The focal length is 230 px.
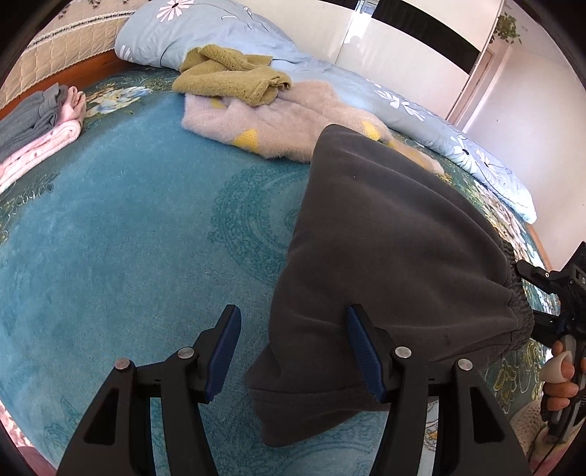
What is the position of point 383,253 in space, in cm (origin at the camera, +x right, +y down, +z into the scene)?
(5.9, 0.1, 13.6)

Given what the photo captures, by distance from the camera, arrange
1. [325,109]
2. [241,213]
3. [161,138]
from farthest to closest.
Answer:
[325,109]
[161,138]
[241,213]

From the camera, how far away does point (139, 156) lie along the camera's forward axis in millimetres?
225

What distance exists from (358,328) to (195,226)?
0.16 metres

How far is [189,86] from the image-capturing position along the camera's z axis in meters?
0.28

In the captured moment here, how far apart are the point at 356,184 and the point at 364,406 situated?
0.15 m

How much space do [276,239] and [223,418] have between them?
0.484ft

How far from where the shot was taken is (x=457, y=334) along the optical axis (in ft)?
0.40

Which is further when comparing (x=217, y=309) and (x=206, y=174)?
(x=206, y=174)

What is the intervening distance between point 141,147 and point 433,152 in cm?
72.1

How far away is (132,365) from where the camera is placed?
0.06 meters

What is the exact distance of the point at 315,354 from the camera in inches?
4.19

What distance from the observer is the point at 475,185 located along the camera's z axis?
1.694ft

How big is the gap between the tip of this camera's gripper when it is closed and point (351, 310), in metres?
0.04

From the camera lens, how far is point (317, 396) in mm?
100

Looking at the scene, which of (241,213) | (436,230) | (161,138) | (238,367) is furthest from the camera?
(161,138)

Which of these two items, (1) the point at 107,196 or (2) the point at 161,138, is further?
(2) the point at 161,138

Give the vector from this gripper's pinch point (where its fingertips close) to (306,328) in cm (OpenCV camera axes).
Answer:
(0.8, 0.5, -1.8)

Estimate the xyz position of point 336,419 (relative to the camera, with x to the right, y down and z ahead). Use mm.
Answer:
(25, 96, 100)

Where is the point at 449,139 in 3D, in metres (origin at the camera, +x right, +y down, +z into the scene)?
(0.506, -0.358, 0.524)

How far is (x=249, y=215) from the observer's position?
0.21 metres

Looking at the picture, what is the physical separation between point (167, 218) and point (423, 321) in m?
0.22

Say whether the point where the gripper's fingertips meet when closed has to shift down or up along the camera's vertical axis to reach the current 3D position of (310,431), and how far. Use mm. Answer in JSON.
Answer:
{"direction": "down", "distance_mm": 69}

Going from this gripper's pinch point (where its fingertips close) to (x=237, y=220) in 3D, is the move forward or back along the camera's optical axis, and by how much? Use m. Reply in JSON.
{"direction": "forward", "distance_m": 0.070}

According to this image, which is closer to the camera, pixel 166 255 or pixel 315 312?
pixel 315 312

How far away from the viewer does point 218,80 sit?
0.26 meters

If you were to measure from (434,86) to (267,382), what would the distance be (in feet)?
6.89
